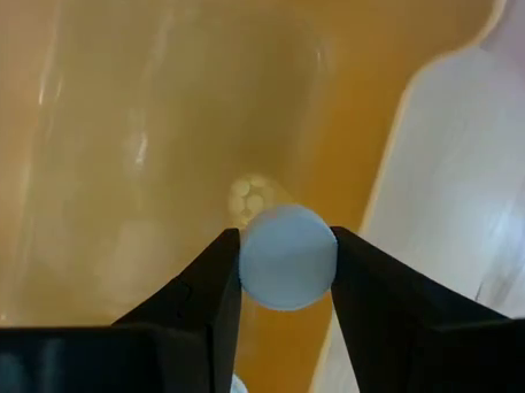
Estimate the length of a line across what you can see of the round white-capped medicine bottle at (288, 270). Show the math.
Physical size ≈ 2.8 cm
Edge pixels: (288, 205), (288, 310)
Size in the image = 310 - 205 = 105 px
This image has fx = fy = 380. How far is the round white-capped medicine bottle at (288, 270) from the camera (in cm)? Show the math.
Distance = focal length * physical size / size in the image = 380 * 2.8 / 105 = 10.1 cm
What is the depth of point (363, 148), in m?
0.135
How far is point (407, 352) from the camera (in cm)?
6.6
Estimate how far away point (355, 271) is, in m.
0.089
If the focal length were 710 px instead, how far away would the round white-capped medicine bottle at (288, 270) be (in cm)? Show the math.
Distance = focal length * physical size / size in the image = 710 * 2.8 / 105 = 18.9 cm
